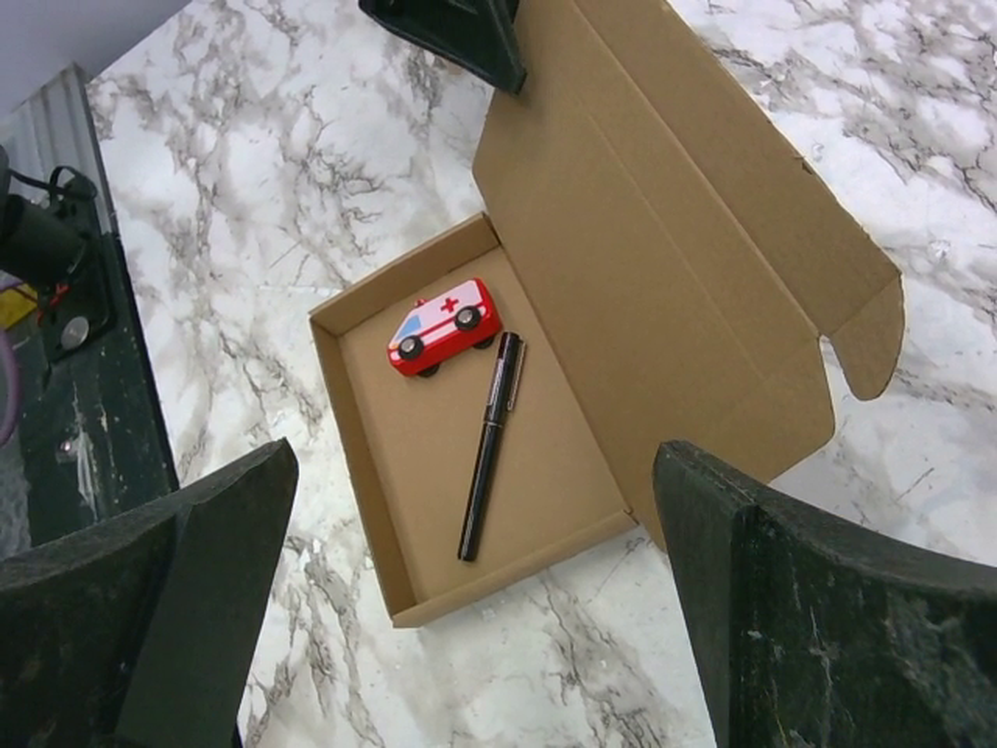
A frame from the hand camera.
With the wrist camera held in place, toward which side should the lid at 683,253 be moved to centre it horizontally in the image?
Left
Depth from the camera, the lid at 683,253 as reference: is the small red toy ambulance at 458,320 farther or closer?
Farther
Thinking about the lid at 683,253, would the black pen at 503,388 need to go farther away from the camera or closer to the camera to end up in the same spot?
Closer
Which vertical direction in the frame gets the black pen at 503,388 over to the lid at 683,253?
Up
To end up at the small red toy ambulance at 458,320, should the lid at 683,253 be nudged left or right?
Left
